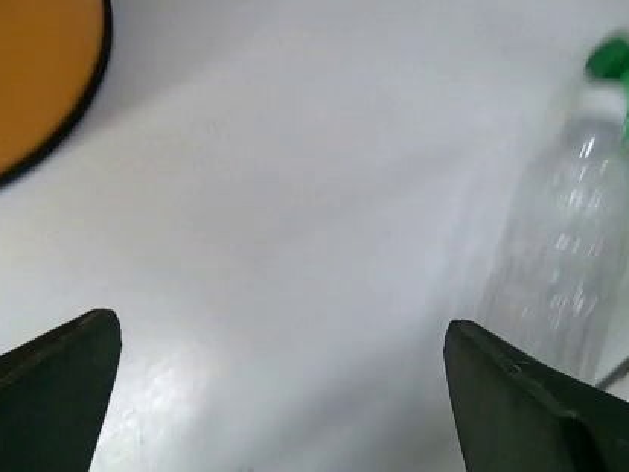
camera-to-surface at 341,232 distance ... 352 millimeters
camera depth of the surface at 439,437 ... 325 millimeters
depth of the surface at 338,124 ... 372 millimeters
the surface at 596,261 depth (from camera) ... 365 millimeters
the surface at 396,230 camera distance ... 356 millimeters
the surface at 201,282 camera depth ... 335 millimeters
